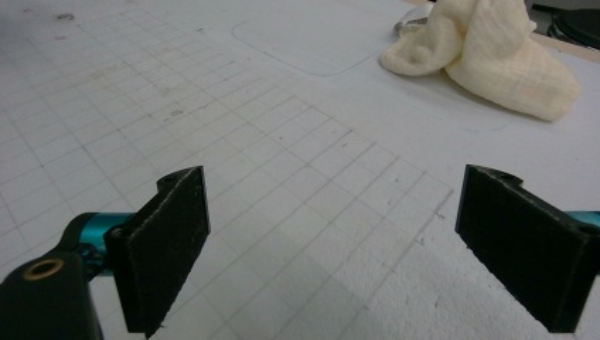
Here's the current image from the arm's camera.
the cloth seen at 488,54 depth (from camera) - 23.1 centimetres
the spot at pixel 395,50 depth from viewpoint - 29.1 centimetres
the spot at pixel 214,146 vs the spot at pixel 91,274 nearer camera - the spot at pixel 91,274
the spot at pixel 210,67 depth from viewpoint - 27.6 centimetres
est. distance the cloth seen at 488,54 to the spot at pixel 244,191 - 20.9 centimetres
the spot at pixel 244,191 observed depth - 18.1 centimetres
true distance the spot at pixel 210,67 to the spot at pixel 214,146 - 10.6 centimetres
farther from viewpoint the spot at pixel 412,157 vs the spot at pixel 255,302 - the spot at pixel 412,157
